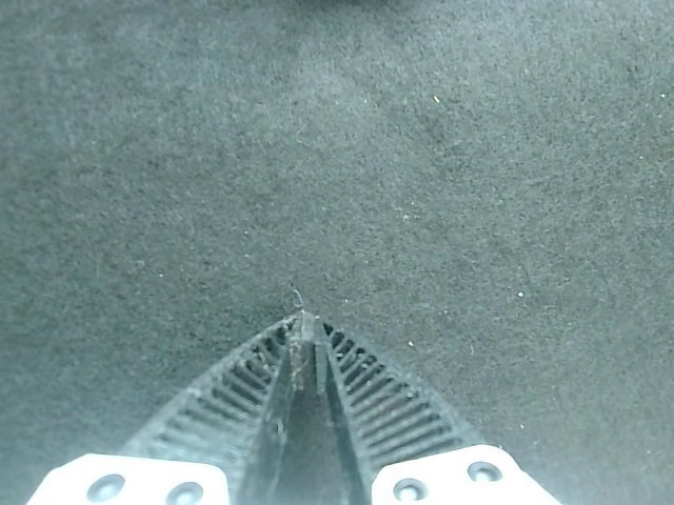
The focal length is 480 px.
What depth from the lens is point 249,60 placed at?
5.57 inches

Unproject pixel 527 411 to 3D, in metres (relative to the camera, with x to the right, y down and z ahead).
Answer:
(0.054, 0.046, 0.134)

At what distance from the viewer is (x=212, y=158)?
13.6cm

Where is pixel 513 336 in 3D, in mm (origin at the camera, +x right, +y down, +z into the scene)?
(52, 26, 136)

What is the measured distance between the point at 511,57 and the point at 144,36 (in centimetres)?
11.0

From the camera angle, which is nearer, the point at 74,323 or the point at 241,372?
the point at 241,372

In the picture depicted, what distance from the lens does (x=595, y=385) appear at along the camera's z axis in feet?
0.447

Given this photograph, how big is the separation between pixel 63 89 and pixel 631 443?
189 mm

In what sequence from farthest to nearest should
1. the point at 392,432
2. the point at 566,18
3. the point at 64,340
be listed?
the point at 566,18, the point at 64,340, the point at 392,432

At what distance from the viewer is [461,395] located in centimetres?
13.3

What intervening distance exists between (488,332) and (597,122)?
7.4 centimetres

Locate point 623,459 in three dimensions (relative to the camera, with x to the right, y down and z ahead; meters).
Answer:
(0.082, 0.060, 0.134)

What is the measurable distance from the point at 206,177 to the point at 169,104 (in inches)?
0.94

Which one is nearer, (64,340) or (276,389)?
(276,389)

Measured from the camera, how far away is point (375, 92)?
0.471 ft

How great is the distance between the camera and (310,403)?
12.1 centimetres

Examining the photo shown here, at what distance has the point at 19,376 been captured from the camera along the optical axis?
0.124 m

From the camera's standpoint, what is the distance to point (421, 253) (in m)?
0.138

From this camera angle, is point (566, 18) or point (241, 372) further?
point (566, 18)

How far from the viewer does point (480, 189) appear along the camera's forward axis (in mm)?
142

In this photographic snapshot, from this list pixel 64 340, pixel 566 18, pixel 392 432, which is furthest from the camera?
pixel 566 18

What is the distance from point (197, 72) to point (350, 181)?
0.055 meters

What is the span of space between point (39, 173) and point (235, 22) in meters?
0.070
